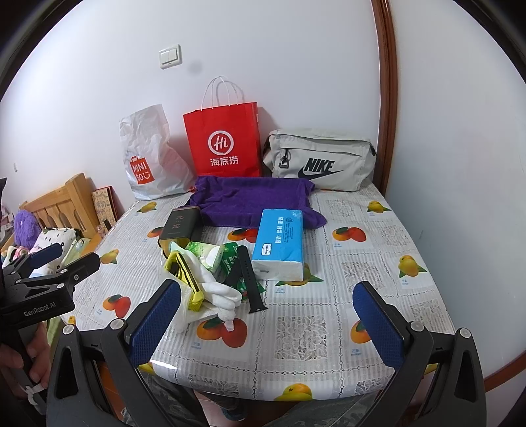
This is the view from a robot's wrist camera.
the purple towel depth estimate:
593 mm
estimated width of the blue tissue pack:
85 mm
